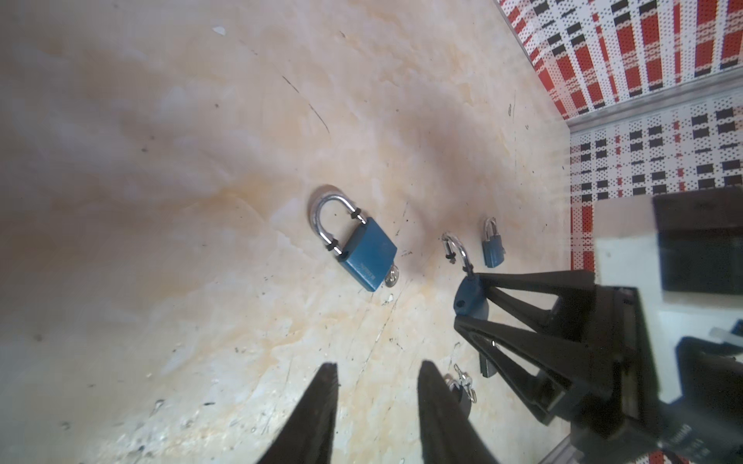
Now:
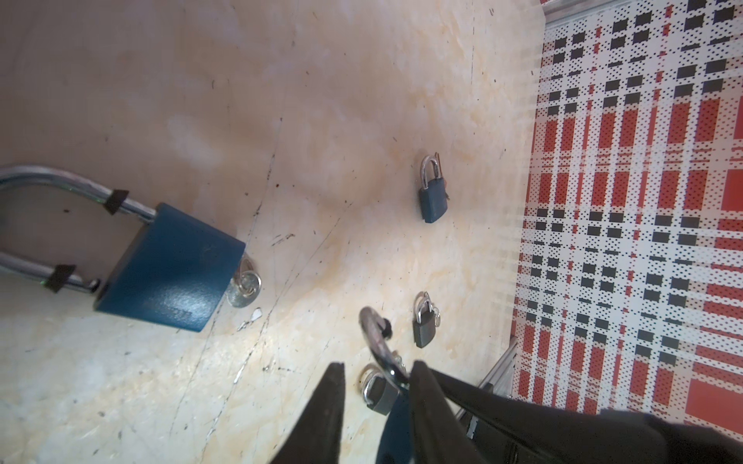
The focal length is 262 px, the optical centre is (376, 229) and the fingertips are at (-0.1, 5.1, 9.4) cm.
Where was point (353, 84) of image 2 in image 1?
[445, 168]
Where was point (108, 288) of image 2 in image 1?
[349, 252]
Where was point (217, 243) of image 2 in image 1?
[387, 242]
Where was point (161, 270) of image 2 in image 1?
[367, 249]
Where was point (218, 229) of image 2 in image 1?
[387, 235]
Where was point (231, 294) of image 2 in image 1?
[386, 276]
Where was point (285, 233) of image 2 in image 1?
[408, 250]
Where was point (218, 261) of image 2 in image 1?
[387, 252]
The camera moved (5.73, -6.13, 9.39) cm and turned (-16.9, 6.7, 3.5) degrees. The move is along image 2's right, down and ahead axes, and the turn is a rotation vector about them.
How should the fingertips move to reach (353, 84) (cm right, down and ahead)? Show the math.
Same point in image 1: (445, 168)
Lens distortion: small
Corrected for the turn = (445, 168) rotated by (16.9, -6.7, -3.5) degrees = (413, 77)
Shift in x = 413 - 353 = 60 px
Pixels from centre = 413 - 376 = 37 px
Depth = (focal length * move right - pixels from centre * move ahead) / shift = (262 * 5.73 - 37 * 9.39) / 60 = (1501.26 - 347.43) / 60 = 1153.83 / 60 = 19.2 cm
Right of the camera ~ -1.7 cm
Down from the camera ~ -10.0 cm
From the fingertips = (right, down, depth) - fingertips = (-1.7, -10.0, 19.2) - (-0.1, 5.1, 9.4) = (-1.6, -15.1, 9.8) cm
Between the fingers? no
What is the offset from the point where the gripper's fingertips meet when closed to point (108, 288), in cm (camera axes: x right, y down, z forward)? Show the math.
Same point in image 1: (349, 252)
Lens distortion: small
Corrected for the turn = (349, 252) rotated by (16.9, -6.7, -3.5) degrees = (316, 176)
Shift in x = 316 - 108 = 208 px
Pixels from centre = 316 - 376 = -60 px
Depth = (focal length * move right - pixels from centre * move ahead) / shift = (262 * 5.73 - (-60) * 9.39) / 208 = (1501.26 - (-563.4)) / 208 = 2064.66 / 208 = 9.9 cm
Right of the camera = (x - centre x) * depth / focal length = (108 - 376) * 9.9 / 262 = -10.1 cm
Down from the camera = (y - centre y) * depth / focal length = (288 - 229) * 9.9 / 262 = 2.2 cm
From the fingertips = (right, down, depth) - fingertips = (-10.1, 2.2, 9.9) - (-0.1, 5.1, 9.4) = (-10.0, -2.9, 0.5) cm
Between the fingers? no
